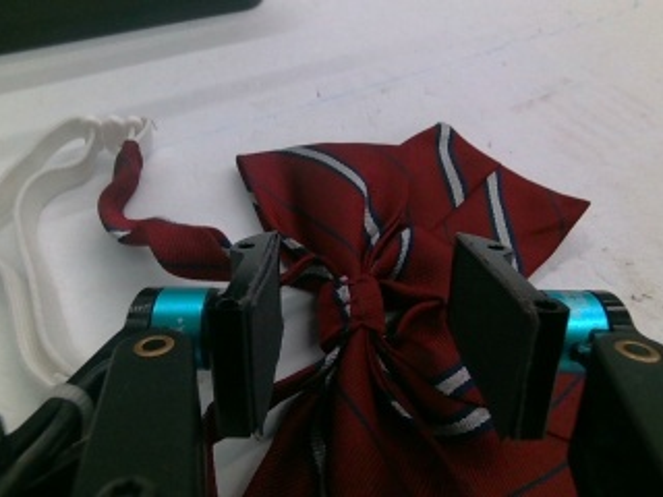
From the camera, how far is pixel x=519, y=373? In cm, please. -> 7.0cm
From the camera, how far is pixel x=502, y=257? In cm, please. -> 8.6cm
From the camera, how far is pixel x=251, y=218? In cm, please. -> 13.2cm
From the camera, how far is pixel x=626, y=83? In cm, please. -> 22.4cm
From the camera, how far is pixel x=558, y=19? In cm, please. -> 25.6cm
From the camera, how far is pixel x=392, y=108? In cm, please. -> 18.3cm
